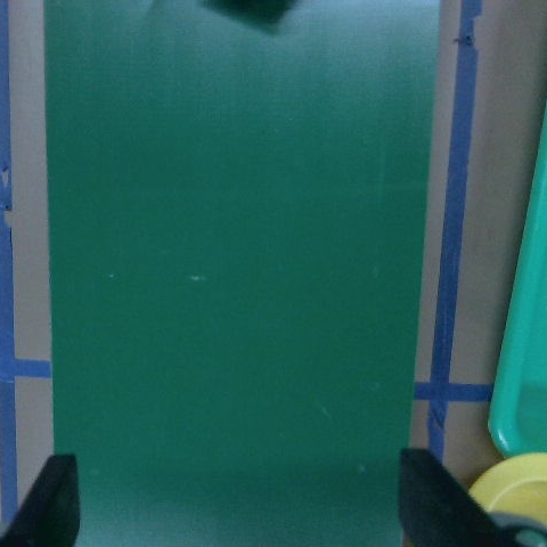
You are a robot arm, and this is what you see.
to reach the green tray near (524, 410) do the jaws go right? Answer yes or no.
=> yes
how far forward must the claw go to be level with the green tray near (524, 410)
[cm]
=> 11.2 cm
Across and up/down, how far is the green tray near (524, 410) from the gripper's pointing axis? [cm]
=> right: 15.8 cm, down: 2.6 cm
